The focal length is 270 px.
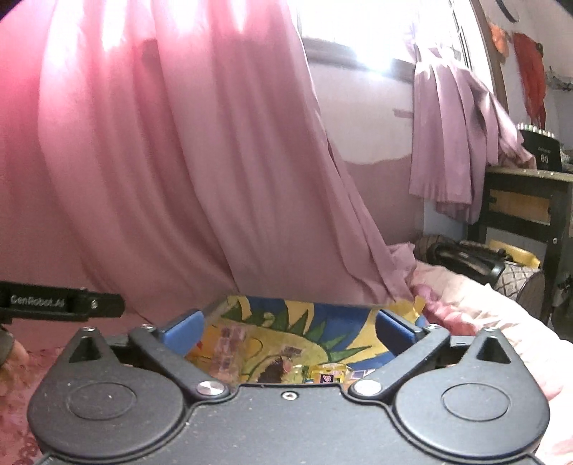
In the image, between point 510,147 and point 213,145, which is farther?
point 510,147

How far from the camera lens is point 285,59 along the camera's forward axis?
391 mm

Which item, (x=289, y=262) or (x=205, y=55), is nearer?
(x=205, y=55)

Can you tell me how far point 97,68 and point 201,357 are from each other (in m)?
0.57

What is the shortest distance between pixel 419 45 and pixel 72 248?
1.10 m

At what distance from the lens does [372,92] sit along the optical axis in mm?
579

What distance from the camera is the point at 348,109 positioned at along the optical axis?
57.7cm

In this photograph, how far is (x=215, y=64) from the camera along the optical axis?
396mm

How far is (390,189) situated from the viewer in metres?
0.65

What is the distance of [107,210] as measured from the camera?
1.298 feet

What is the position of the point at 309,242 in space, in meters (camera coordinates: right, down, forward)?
(0.040, -0.008, 0.537)

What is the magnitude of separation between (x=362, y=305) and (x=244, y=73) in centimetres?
51.0

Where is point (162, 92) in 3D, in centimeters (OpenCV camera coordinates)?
(-25.5, -31.0, 42.8)

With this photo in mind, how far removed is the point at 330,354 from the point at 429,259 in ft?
1.21

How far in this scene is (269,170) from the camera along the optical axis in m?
0.52

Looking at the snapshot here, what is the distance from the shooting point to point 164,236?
0.47m

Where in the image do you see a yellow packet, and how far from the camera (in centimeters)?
[327, 375], 30.4 centimeters

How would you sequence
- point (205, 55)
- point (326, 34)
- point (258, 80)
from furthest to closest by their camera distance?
point (326, 34) → point (258, 80) → point (205, 55)
